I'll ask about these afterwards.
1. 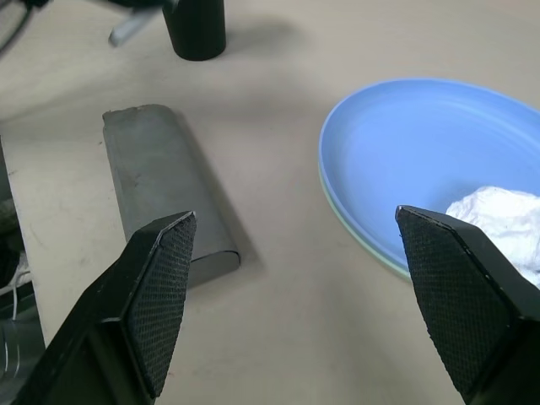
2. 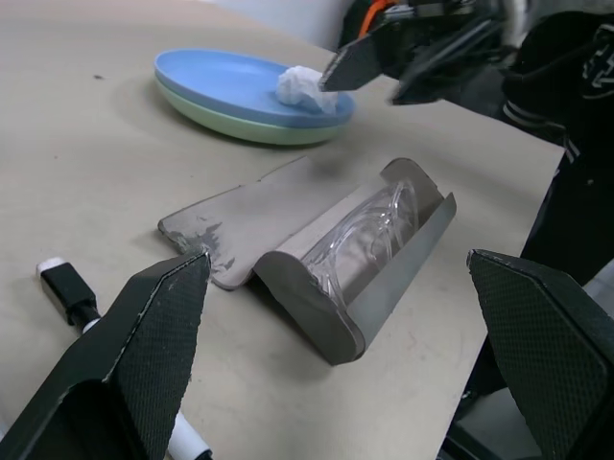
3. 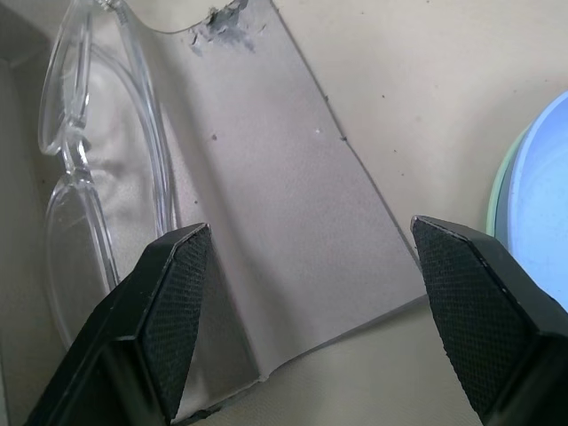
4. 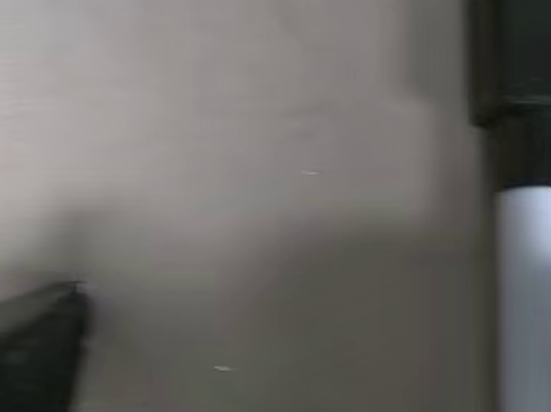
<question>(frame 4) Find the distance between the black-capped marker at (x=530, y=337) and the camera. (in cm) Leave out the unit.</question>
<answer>9.5</answer>
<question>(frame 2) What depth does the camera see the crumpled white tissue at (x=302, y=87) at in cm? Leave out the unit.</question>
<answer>32.4</answer>
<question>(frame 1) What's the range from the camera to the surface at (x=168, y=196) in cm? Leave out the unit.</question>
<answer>22.6</answer>
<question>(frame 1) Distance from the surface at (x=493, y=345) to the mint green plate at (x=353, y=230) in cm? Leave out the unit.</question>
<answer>15.1</answer>
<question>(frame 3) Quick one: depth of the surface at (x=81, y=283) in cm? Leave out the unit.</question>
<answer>11.6</answer>
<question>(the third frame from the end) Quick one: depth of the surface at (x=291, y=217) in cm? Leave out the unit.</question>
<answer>22.6</answer>
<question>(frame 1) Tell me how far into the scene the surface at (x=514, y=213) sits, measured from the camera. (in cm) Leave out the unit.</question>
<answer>19.8</answer>
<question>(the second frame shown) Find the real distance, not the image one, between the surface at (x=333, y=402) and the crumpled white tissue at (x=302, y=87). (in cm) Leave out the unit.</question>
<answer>26.5</answer>
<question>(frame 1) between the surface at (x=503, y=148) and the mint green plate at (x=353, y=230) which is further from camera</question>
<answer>surface at (x=503, y=148)</answer>
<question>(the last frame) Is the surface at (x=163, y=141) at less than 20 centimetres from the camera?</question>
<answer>Yes.</answer>
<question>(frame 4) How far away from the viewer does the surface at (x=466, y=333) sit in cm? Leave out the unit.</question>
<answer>10.4</answer>
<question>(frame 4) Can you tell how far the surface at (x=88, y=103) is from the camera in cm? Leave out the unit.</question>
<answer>10.8</answer>
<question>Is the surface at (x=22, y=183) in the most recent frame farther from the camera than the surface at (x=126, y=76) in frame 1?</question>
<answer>No.</answer>
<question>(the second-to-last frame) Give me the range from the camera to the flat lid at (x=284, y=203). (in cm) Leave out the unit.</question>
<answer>13.5</answer>
